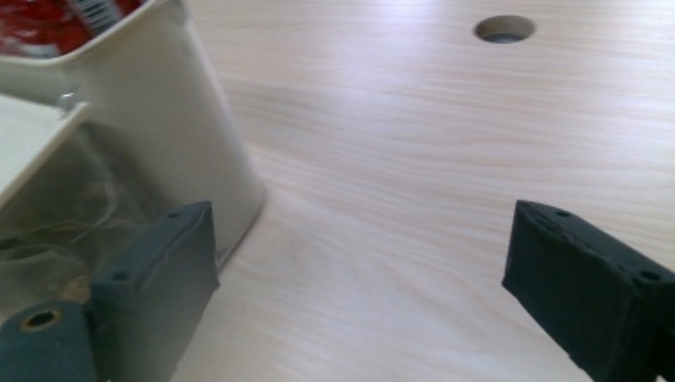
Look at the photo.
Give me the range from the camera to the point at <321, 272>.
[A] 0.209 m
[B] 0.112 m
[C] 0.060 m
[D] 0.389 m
A

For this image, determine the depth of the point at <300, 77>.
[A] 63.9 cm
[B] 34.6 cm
B

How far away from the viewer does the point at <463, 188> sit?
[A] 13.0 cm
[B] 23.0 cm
B

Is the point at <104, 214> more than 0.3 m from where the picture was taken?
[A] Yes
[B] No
B

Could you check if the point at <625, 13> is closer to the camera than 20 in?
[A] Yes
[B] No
A

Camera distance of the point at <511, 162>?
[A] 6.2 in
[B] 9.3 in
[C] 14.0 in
B

